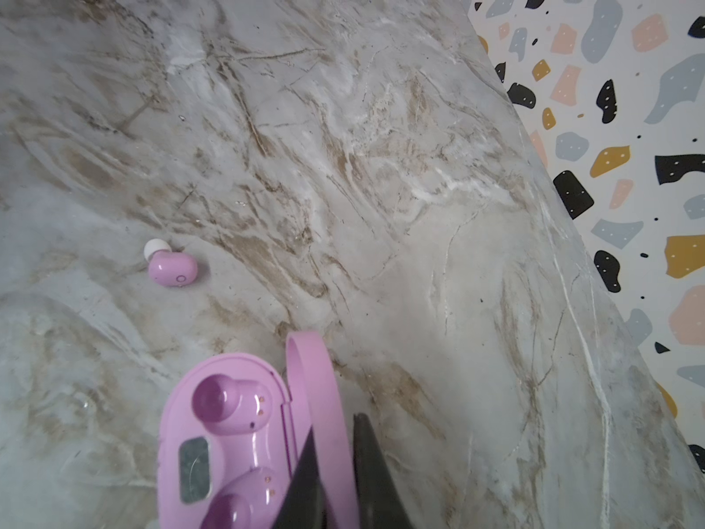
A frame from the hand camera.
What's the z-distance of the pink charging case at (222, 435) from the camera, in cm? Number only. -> 9.1
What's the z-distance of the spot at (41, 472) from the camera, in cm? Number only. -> 10.9
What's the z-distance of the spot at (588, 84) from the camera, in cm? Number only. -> 37.2
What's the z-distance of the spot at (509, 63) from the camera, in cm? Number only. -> 44.0
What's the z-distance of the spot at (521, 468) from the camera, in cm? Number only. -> 21.6
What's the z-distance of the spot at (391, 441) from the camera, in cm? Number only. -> 17.8
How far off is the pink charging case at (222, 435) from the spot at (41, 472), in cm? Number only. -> 8.4
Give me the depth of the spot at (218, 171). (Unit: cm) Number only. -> 18.3
